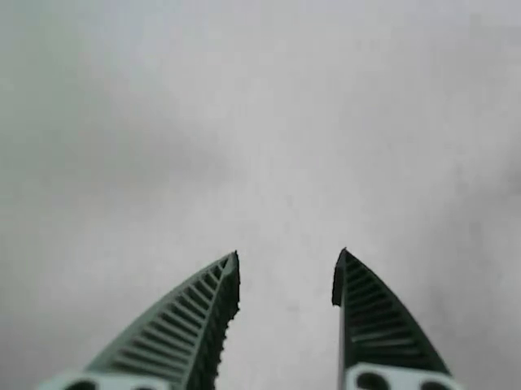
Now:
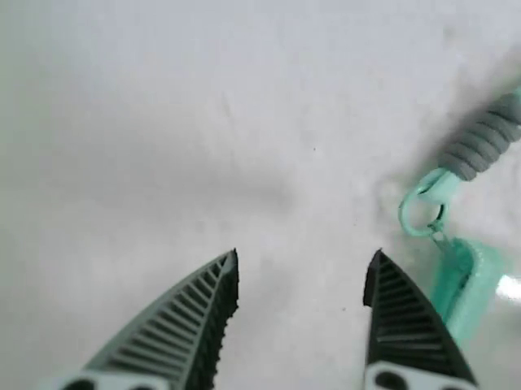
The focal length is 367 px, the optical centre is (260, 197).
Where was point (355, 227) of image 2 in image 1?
hidden
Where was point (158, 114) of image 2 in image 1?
[224, 170]
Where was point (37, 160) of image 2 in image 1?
[118, 190]
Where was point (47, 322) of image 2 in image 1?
[90, 328]
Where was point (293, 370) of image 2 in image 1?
out of view
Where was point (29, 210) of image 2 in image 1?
[101, 229]
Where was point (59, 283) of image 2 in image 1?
[110, 294]
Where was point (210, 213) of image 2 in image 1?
[249, 255]
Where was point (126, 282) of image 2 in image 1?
hidden
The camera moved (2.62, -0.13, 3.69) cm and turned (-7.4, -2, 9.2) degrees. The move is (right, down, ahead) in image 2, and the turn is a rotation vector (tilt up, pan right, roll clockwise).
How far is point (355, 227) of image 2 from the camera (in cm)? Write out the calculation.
Same point in image 1: hidden, so can't triangulate
Depth: about 16.2 cm
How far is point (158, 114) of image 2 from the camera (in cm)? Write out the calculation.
Same point in image 1: (224, 170)
Lens distortion: small
Corrected for the turn = (224, 170) rotated by (7.4, 2, -9.2) degrees = (229, 127)
Shift in x = 229 - 158 = 71 px
Pixels from centre = 229 - 260 = -31 px
Depth = (focal length * move right - pixels from centre * move ahead) / shift = (367 * 2.62 - (-31) * 3.69) / 71 = (961.54 - (-114.39)) / 71 = 1075.93 / 71 = 15.2 cm
